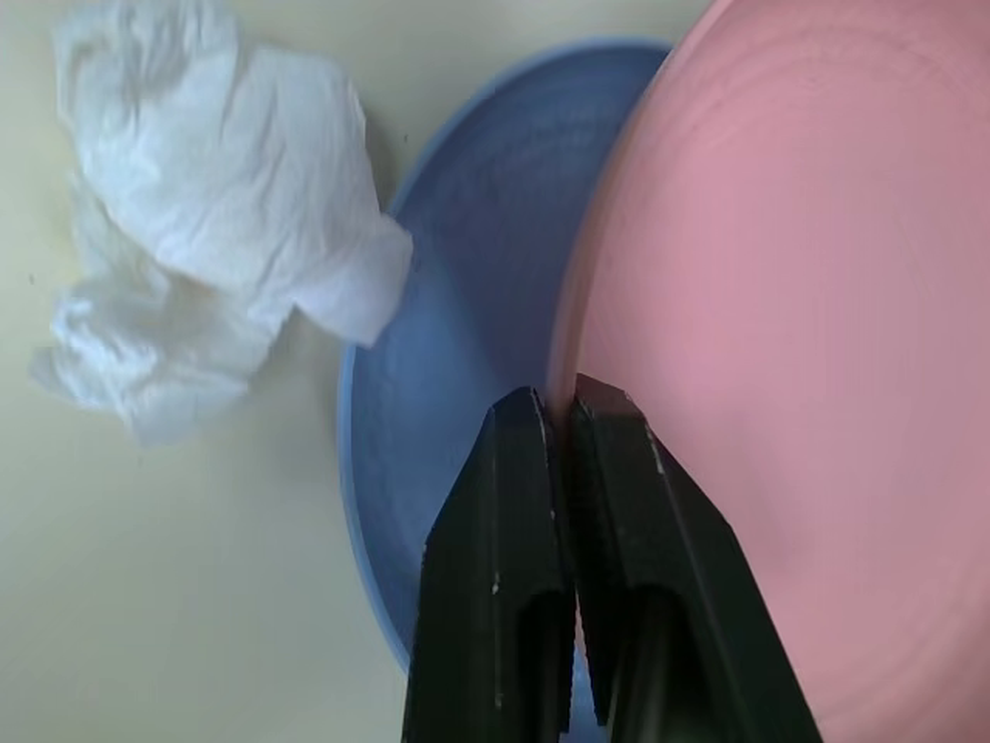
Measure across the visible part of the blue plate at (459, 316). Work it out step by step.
Physical size ~ 14.9 cm
Opposite edges: (362, 579), (558, 51)
Size in pixels = sqrt((558 - 362)**2 + (579 - 51)**2) = 563 px
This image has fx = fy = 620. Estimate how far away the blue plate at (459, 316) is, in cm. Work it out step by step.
Distance = focal length * physical size / size in pixels = 620 * 14.9 / 563 = 16.4 cm
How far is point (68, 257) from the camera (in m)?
0.114
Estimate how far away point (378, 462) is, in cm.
14.5
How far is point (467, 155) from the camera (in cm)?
15.8
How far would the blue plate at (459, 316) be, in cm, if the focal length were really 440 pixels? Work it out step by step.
Distance = focal length * physical size / size in pixels = 440 * 14.9 / 563 = 11.6 cm
